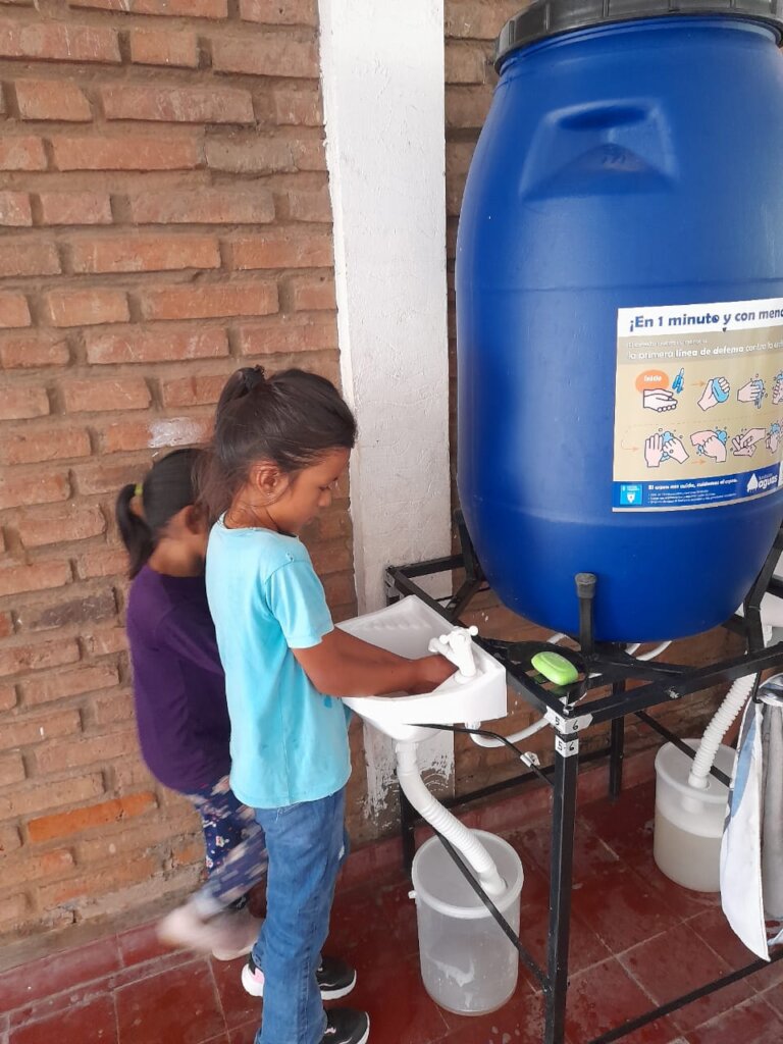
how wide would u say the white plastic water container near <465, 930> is Around 0.19 m.
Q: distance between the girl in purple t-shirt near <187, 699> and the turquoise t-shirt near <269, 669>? Around 0.29 m.
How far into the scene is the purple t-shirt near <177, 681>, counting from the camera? Around 1.85 m.
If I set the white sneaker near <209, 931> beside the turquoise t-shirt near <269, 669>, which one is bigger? The turquoise t-shirt.
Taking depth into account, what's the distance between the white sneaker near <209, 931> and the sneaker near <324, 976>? Around 0.26 m.
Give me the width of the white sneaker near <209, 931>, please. Around 0.07 m.
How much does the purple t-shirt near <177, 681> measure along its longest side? Around 0.39 m.
